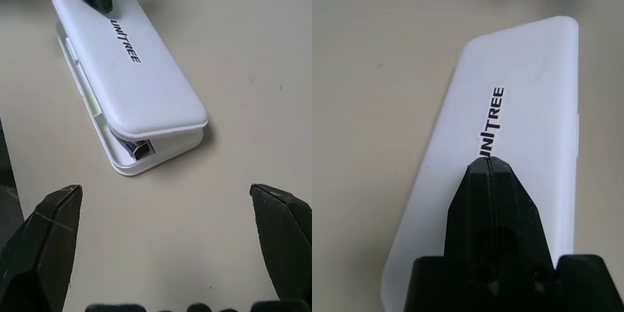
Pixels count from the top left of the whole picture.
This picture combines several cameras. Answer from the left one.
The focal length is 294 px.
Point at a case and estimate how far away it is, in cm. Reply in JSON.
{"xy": [133, 73], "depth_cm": 24.1}
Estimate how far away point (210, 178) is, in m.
0.247
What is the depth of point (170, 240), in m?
0.233
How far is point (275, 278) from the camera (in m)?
0.099
